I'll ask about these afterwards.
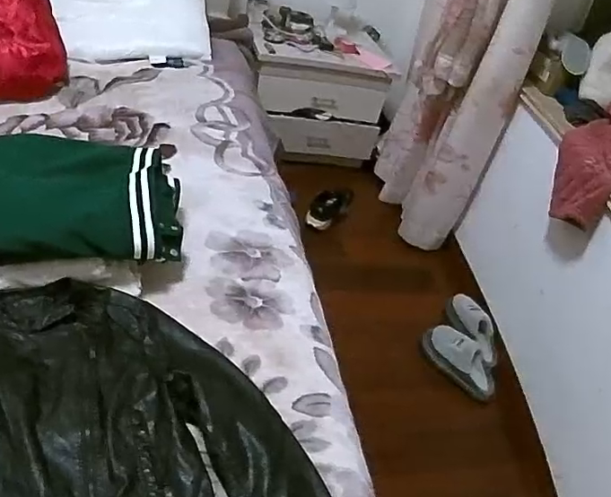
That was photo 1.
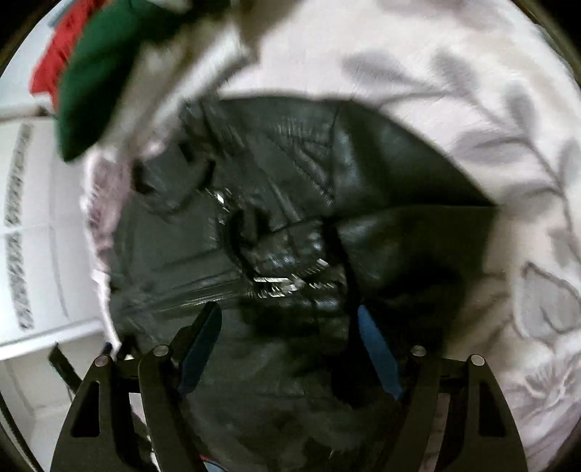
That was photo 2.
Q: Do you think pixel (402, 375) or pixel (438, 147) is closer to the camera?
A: pixel (402, 375)
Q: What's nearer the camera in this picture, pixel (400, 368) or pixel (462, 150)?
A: pixel (400, 368)
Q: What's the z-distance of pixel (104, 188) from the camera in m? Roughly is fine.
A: around 0.4 m
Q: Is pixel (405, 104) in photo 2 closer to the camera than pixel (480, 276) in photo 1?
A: yes
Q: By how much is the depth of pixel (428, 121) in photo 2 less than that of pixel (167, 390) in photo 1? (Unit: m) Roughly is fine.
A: 0.6 m
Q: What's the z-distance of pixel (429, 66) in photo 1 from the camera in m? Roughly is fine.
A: around 1.6 m
